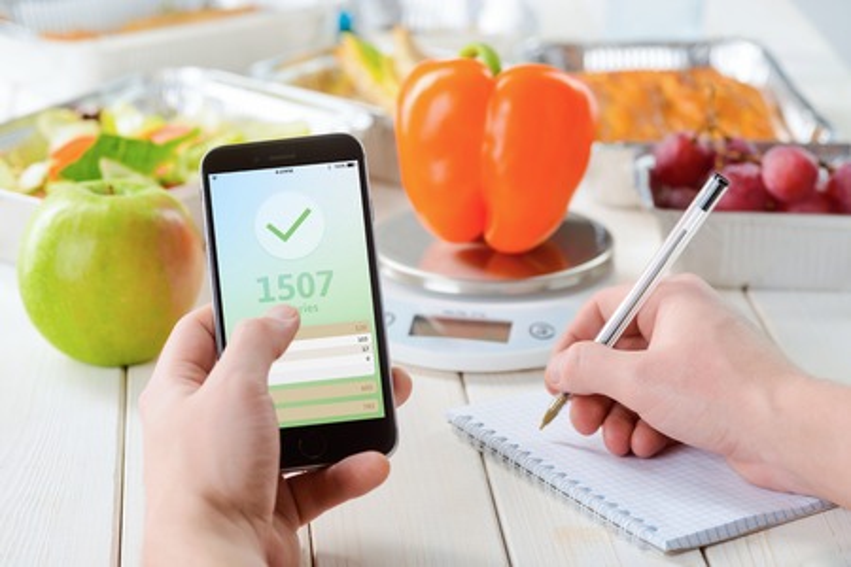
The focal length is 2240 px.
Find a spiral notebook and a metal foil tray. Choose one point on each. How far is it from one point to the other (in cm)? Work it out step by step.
Spiral notebook: pixel (630, 482), depth ≈ 94.3 cm
Metal foil tray: pixel (698, 57), depth ≈ 151.0 cm
Difference across the image ≈ 25.5 cm
Depth difference = 151.0 − 94.3 = 56.7 cm
Straight-line distance = √(difference across the image² + depth difference²) = √(25.5² + 56.7²) = 62.2 cm
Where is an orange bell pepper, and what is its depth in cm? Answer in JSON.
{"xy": [492, 148], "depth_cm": 115.3}
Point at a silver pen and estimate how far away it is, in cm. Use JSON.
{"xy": [653, 273], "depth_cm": 95.9}
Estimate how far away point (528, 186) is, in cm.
115.6
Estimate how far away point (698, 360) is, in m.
0.932
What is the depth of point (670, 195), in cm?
117.2
